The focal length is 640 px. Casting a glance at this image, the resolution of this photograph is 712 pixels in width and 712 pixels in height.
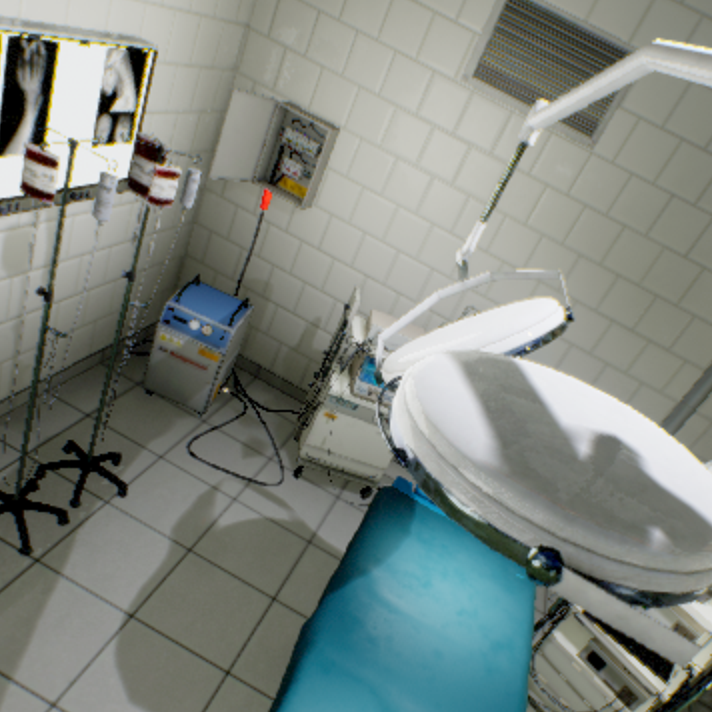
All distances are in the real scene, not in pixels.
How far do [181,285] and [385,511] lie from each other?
2.82 m

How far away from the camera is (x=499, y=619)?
7.79ft

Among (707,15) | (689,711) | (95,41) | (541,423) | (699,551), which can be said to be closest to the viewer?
(699,551)

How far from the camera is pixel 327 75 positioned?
402 centimetres

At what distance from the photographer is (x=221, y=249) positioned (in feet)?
15.1

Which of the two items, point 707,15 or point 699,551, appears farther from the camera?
point 707,15

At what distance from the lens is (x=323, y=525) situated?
3760 mm

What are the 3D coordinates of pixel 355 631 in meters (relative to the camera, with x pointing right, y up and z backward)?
(0.00, -0.93, -2.05)

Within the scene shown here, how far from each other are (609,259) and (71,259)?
3018mm

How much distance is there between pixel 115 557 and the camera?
9.81 ft

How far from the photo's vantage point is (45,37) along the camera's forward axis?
98.6 inches

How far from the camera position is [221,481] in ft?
12.3

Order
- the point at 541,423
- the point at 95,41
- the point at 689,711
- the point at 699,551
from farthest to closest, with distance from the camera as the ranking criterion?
the point at 689,711, the point at 95,41, the point at 541,423, the point at 699,551

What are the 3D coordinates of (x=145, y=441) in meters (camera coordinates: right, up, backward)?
(-1.25, -0.52, -3.78)

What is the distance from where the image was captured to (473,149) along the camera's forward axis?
12.8ft

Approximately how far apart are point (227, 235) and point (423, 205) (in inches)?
54.8

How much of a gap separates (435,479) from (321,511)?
307cm

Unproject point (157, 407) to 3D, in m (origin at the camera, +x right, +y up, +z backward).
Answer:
(-1.27, -0.35, -4.09)

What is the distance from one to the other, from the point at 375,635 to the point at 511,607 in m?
0.69

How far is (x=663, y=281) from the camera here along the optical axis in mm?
3809

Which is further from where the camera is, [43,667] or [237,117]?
[237,117]

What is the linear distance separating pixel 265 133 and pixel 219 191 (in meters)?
0.60

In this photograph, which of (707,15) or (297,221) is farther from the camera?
(297,221)
